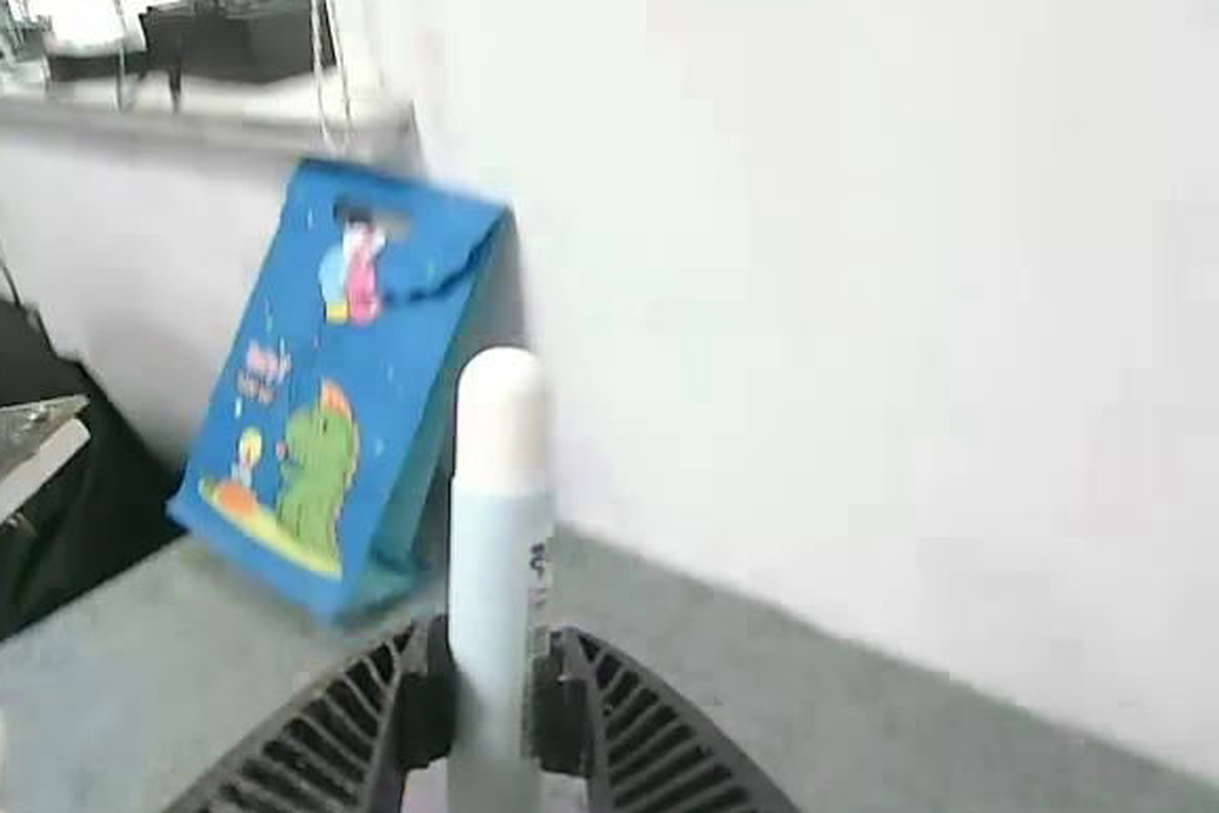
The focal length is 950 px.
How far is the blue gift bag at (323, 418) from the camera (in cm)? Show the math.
Real size: about 25.6 cm
Edges: (281, 591), (384, 176)
Apparent size = sqrt((384 - 281)^2 + (591 - 176)^2) = 428 px
Distance from the camera = focal length * real size / apparent size = 950 * 25.6 / 428 = 56.8 cm
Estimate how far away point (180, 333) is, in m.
0.82
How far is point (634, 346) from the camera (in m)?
0.52
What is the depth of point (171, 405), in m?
0.90
